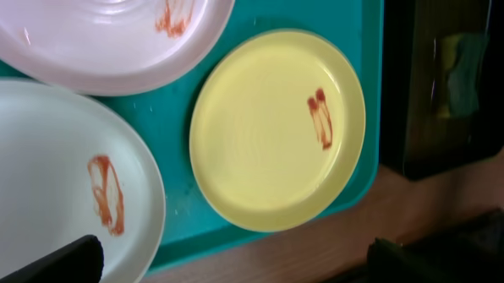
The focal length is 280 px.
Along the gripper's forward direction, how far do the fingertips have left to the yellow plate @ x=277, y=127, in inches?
7.2 inches.
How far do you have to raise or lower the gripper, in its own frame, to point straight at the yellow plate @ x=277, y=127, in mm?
23 millimeters down.
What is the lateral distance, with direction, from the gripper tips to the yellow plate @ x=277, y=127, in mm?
42 millimeters right.
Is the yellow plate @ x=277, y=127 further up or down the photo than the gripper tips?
Up.
